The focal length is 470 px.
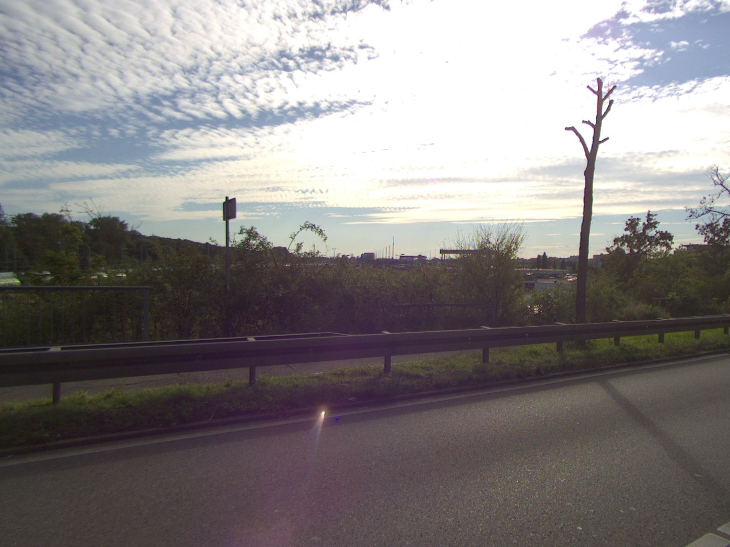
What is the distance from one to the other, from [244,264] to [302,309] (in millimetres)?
1482

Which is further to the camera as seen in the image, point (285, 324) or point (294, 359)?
point (285, 324)

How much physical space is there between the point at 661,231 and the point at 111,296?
36565 millimetres

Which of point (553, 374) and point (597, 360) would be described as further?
point (597, 360)

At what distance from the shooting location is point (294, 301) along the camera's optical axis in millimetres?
9507

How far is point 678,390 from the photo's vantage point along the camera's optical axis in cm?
642

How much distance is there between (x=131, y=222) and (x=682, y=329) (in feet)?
52.0

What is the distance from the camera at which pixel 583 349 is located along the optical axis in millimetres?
8831

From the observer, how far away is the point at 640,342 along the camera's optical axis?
33.6 feet

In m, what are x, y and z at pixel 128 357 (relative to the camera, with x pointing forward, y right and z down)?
(5.07, -2.46, 0.85)

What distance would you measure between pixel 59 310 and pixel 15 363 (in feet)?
11.6

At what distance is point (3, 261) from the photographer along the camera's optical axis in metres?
12.4

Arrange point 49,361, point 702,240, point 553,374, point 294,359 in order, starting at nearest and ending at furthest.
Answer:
1. point 49,361
2. point 294,359
3. point 553,374
4. point 702,240

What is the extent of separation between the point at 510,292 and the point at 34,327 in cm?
1077

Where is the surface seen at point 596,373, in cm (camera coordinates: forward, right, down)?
(767, 388, 161)

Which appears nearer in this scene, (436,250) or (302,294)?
(302,294)

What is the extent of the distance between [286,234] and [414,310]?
11.8 ft

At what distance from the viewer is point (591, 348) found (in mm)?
8963

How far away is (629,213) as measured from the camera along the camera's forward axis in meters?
35.1

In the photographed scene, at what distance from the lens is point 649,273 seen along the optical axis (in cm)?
2533

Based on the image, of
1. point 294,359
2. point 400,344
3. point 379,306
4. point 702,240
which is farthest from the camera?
point 702,240

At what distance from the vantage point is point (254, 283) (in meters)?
9.09

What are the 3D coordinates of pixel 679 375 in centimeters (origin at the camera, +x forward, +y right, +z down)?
(747, 519, 163)
